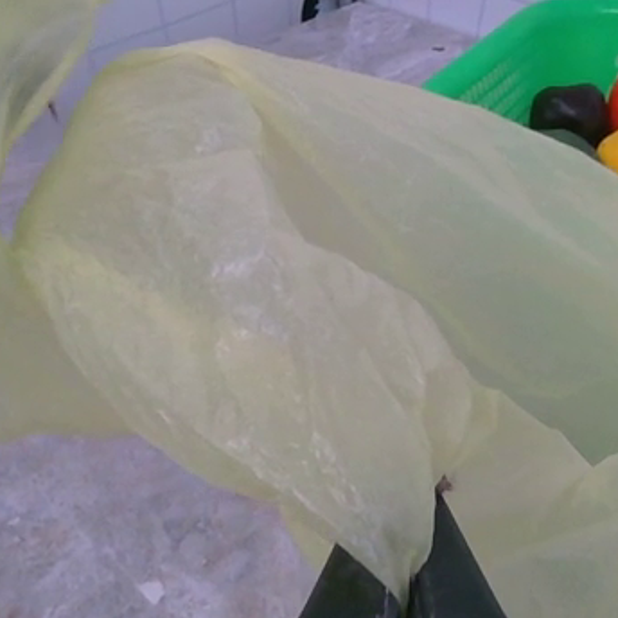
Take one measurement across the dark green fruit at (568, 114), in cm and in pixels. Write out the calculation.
Actual size ≈ 5.4 cm
Edges: (530, 114), (608, 114)
Size in pixels = 608 − 530 = 78 px
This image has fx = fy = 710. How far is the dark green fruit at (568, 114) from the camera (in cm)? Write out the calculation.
Distance = focal length × actual size / size in pixels = 710 × 5.4 / 78 = 49.2 cm
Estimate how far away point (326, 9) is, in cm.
85.6
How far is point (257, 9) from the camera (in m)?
0.791
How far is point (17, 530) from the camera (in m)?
0.314
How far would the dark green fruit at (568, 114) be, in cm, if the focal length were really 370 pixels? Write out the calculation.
Distance = focal length × actual size / size in pixels = 370 × 5.4 / 78 = 25.6 cm
